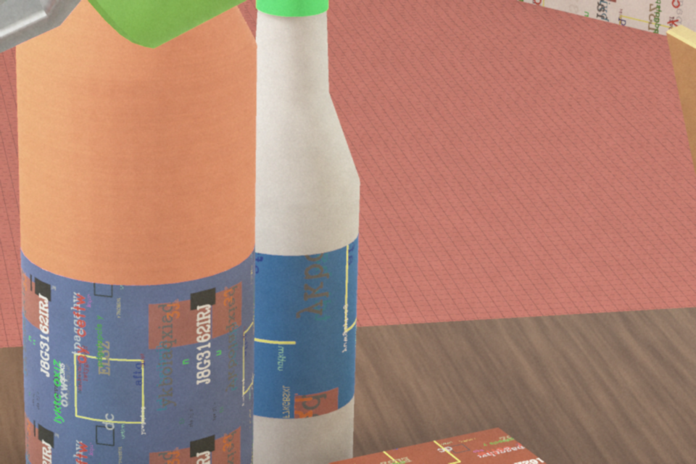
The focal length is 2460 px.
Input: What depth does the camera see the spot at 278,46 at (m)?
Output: approximately 1.01 meters
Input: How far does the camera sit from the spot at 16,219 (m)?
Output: approximately 3.22 meters
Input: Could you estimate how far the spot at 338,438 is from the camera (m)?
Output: approximately 1.07 meters
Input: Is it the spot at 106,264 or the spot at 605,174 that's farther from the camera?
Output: the spot at 605,174
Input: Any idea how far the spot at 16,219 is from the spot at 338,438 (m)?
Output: approximately 2.20 meters
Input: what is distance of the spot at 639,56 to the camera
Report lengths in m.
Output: approximately 4.00 meters
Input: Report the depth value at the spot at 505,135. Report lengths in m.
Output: approximately 3.60 meters
